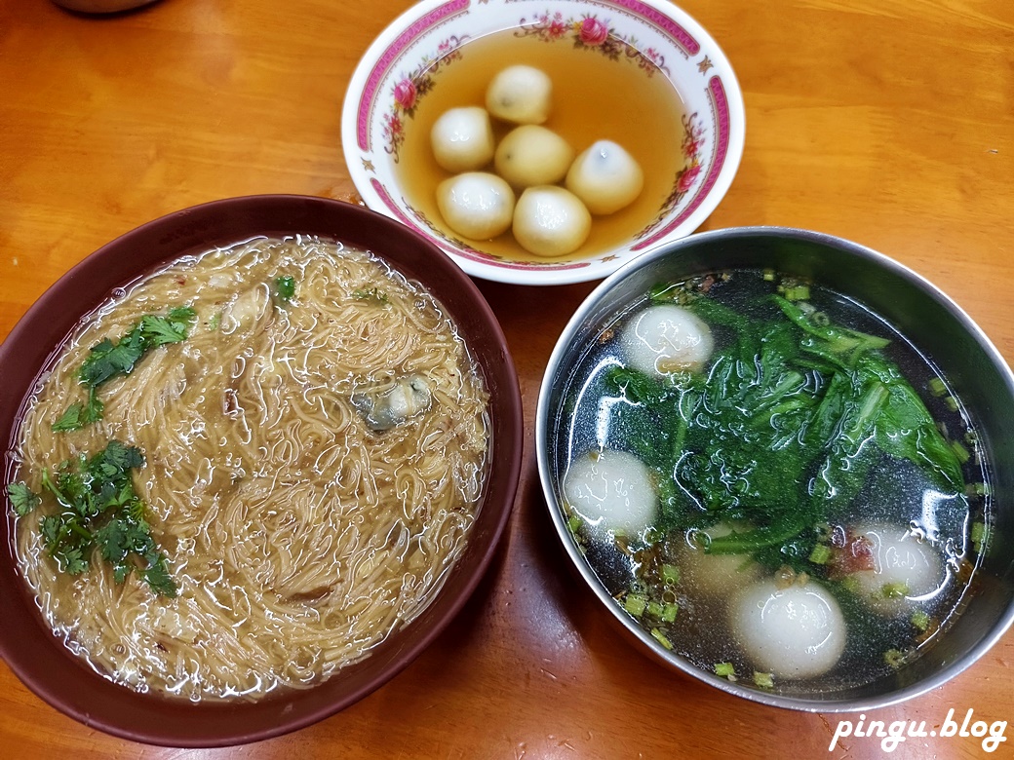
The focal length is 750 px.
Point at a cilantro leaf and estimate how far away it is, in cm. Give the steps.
Location: (98, 515)
Opposite edges: (48, 470), (174, 594)
Span in the image = √((174 - 48)² + (594 - 470)²) = 177 px
True span ≈ 5.7 cm
Depth = focal length · true span / span in the image = 750 · 5.7 / 177 = 24.2 cm
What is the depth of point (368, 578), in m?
0.240
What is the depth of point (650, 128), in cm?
34.2
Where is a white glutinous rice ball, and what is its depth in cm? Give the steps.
Location: (788, 628)
Opposite edges: (729, 607), (843, 648)
Span in the image = √((843 - 729)² + (648 - 607)²) = 121 px
True span ≈ 3.9 cm
Depth = focal length · true span / span in the image = 750 · 3.9 / 121 = 24.2 cm
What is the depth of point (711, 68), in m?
0.308
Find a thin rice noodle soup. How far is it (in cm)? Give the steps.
Location: (265, 467)
Opposite edges: (120, 682), (404, 281)
Span in the image = √((404 - 120)² + (682 - 281)²) = 491 px
True span ≈ 16.5 cm
Depth = focal length · true span / span in the image = 750 · 16.5 / 491 = 25.2 cm
